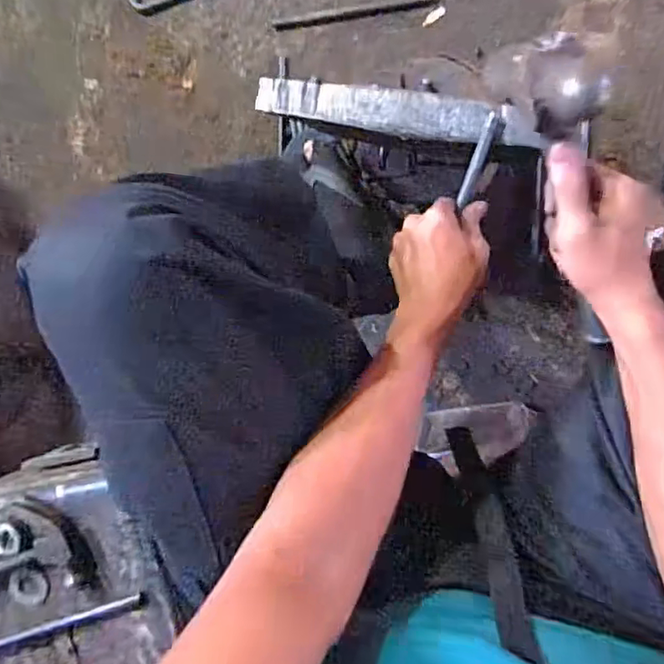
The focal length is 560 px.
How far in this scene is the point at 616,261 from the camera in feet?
1.179

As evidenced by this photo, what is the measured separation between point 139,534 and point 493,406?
535 mm

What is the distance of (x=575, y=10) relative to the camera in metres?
0.813

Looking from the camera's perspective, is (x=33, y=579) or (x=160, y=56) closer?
(x=33, y=579)

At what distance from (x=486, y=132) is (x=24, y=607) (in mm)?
707

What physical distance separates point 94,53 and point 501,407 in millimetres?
953

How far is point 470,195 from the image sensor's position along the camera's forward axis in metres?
0.530

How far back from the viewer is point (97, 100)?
1035mm

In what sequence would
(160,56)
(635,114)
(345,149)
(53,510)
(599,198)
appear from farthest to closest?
(160,56), (635,114), (345,149), (53,510), (599,198)

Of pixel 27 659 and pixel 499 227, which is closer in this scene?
pixel 27 659

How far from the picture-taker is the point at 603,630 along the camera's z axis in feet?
1.246

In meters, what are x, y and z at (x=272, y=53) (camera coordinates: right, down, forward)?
(-0.100, -0.477, 0.931)

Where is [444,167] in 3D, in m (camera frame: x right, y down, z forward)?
(0.148, -0.215, 0.706)

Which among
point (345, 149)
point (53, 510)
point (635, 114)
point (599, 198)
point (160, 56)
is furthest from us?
point (160, 56)

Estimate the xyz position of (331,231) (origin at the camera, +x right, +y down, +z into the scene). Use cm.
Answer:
(0.2, -13.6, 74.1)

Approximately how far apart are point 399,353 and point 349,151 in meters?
0.372

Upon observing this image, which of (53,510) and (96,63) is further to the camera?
(96,63)

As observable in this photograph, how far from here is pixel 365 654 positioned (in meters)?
0.334

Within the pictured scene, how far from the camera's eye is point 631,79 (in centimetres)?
81.1

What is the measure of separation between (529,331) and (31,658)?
76.8 centimetres

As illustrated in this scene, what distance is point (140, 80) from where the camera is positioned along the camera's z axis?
101.4 cm

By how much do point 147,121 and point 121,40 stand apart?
16.2 centimetres

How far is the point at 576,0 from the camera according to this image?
2.675ft
